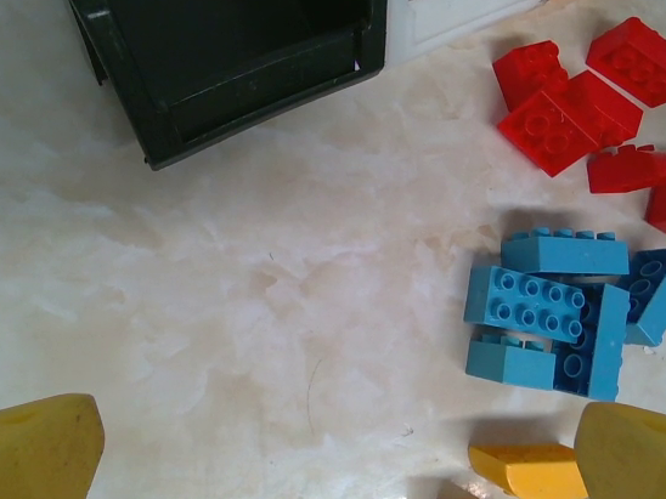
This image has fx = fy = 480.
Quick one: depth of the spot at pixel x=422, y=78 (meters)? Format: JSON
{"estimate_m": 0.274}

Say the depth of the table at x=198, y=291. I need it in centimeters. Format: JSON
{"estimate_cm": 22.4}

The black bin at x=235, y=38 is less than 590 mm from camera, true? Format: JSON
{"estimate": true}

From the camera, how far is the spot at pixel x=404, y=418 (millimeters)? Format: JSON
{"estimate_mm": 249}

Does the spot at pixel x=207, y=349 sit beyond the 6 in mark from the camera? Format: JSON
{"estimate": true}

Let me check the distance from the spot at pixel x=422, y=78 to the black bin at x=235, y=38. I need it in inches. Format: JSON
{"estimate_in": 4.2}

